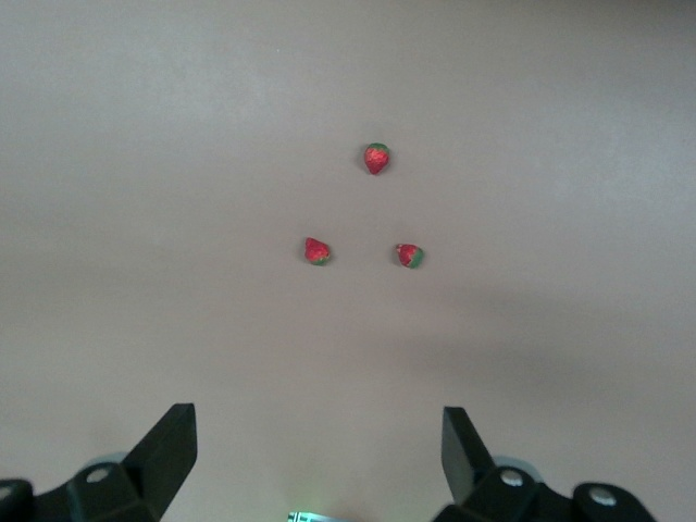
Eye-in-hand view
Guess how far the spot at (x=23, y=185) is from the lens. Round it.
57 centimetres
Find the real distance, not the image one, between the spot at (x=23, y=185) and the spot at (x=256, y=474). Round it.
55 centimetres
Say how far the spot at (x=509, y=203) is from the spot at (x=360, y=194). Round it.
20 centimetres
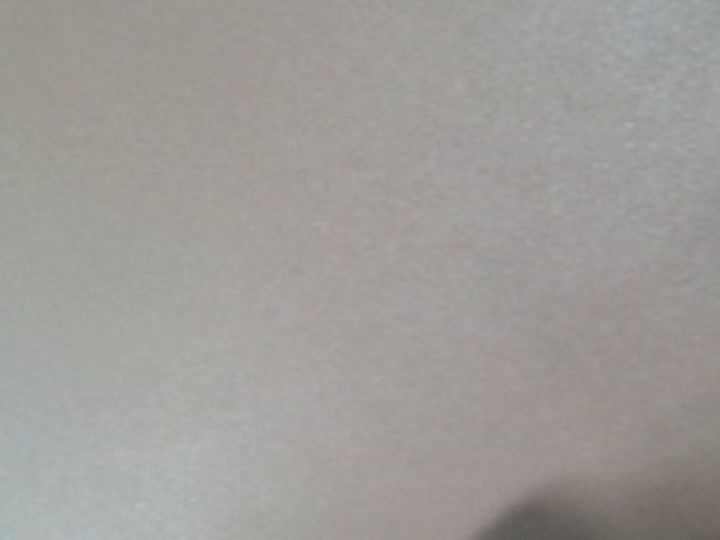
Guess how far the spot at (x=636, y=393) is from the lens. Round it.
15 centimetres
Find the real distance, not the image one, between the spot at (x=408, y=410) and the spot at (x=716, y=323). Round it.
6 centimetres
Say how far the spot at (x=692, y=374) is from the spot at (x=311, y=352). Round it.
8 centimetres
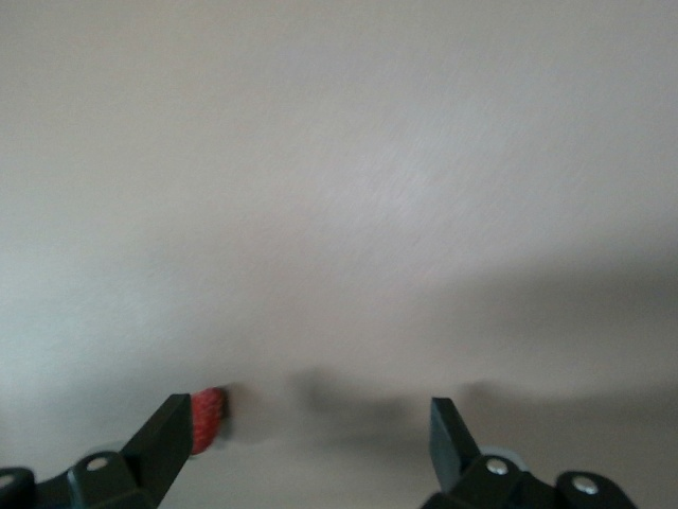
Guess how far the spot at (x=515, y=393) is from the lens. Round it.
16 centimetres
Find the real distance, not the image one, between the spot at (x=515, y=19) and the spot at (x=515, y=393). Round it.
15 centimetres
Say how far the spot at (x=598, y=213) is from the spot at (x=257, y=198). Round it.
15 centimetres
